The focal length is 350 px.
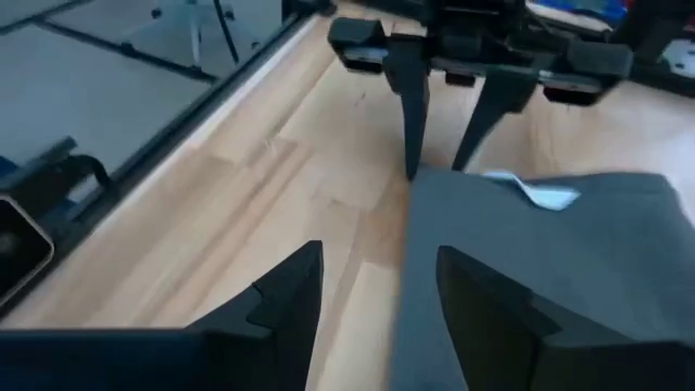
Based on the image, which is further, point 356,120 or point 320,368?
point 356,120

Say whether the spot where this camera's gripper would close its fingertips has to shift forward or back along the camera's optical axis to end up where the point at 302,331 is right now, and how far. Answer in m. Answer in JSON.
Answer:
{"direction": "back", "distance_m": 0.032}

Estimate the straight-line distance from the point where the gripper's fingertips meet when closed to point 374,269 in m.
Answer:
0.09

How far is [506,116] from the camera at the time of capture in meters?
0.31

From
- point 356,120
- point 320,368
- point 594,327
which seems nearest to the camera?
point 594,327

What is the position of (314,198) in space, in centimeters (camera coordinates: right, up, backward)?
(-2.2, -0.1, -22.3)

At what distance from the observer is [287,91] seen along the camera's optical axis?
0.960ft

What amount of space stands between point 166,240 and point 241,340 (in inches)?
6.65

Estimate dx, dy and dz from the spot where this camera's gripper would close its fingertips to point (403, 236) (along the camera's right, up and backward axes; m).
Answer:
(0.022, -0.005, -0.104)

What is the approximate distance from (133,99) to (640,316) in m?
1.77

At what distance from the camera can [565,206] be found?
0.23 meters

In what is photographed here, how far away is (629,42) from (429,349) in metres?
0.42

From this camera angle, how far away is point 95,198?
19.9 cm

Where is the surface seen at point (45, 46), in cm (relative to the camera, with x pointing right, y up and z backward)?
(-144.9, 72.0, -166.5)

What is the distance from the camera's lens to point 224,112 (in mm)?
264

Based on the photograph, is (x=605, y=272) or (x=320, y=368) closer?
(x=320, y=368)

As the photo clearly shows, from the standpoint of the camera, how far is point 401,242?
210 mm

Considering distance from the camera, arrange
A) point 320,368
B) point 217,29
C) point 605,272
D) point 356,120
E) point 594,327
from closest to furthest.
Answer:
point 594,327
point 320,368
point 605,272
point 356,120
point 217,29

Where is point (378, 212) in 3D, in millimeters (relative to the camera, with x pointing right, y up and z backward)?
(19, -10, -223)

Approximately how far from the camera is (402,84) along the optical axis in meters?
0.23

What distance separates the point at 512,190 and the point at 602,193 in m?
0.06

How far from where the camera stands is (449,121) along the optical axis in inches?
11.74

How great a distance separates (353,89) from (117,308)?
0.768 ft

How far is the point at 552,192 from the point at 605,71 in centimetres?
7.9

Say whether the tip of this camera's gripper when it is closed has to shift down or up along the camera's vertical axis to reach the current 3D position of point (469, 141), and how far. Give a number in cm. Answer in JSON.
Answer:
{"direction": "up", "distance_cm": 5.6}

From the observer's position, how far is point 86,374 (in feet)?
0.12

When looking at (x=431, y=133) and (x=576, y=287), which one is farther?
(x=431, y=133)
